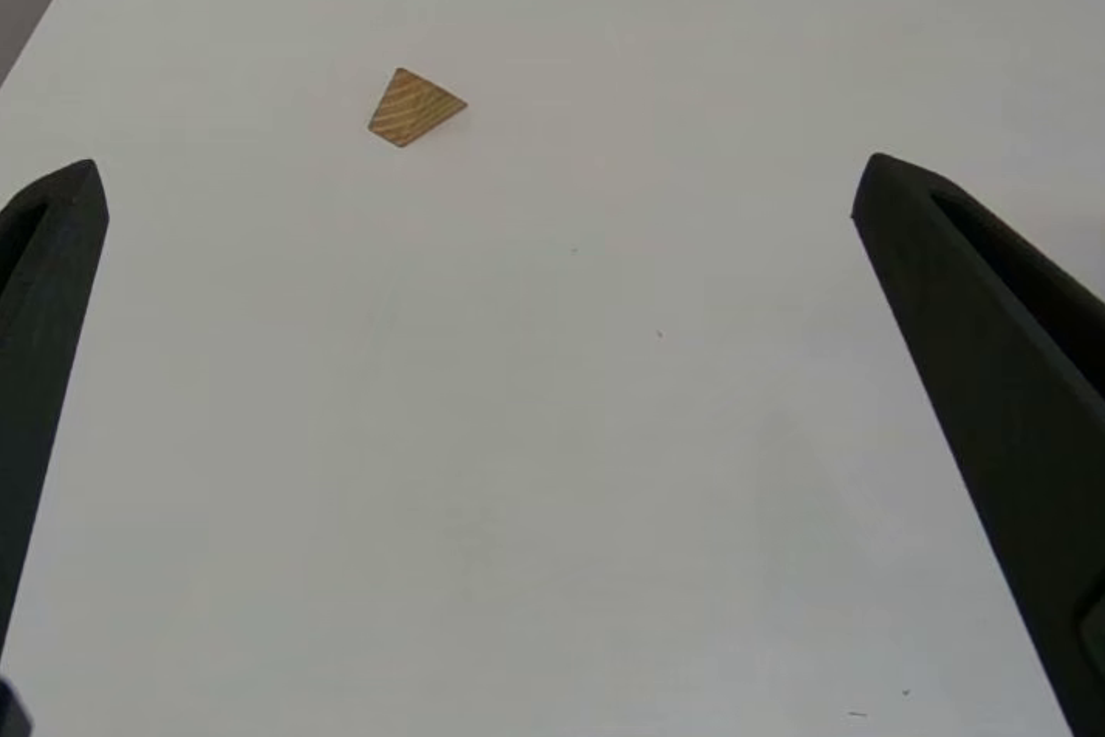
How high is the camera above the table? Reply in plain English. The camera is 29.1cm above the table.
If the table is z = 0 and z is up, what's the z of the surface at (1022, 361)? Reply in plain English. Measured up from the table, the surface at (1022, 361) is at 22.0cm.
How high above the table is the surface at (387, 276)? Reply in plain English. Relative to the table, the height of the surface at (387, 276) is 0.0cm.
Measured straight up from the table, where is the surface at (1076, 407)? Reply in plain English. Measured up from the table, the surface at (1076, 407) is at 22.3cm.
